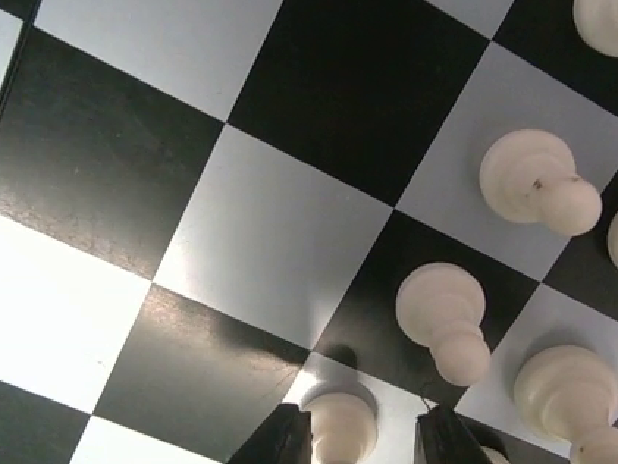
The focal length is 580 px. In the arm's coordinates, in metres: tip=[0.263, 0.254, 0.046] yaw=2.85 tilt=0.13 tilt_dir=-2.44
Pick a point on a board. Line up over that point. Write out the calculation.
Board: at (332, 74)
Spot straight below the gripper: (364, 379)
Gap right in the image ≈ -0.005 m
Gap up in the image ≈ 0.058 m
Image right, in the arm's axes = (cos(yaw), sin(yaw)) = (cos(2.85), sin(2.85)) = (-0.958, 0.287)
Image up, in the arm's axes = (-sin(yaw), cos(yaw)) = (-0.287, -0.958)
Move = gap right × image right + gap up × image up = -0.005 × (-0.958, 0.287) + 0.058 × (-0.287, -0.958) = (-0.012, -0.057) m
Target = tip + move = (0.263, 0.254) + (-0.012, -0.057) = (0.251, 0.197) m
Distance to move = √((-0.012)² + (-0.057)²) = 0.058 m
Lined up already (within 0.02 m)? 0.058 ≥ 0.02, so no
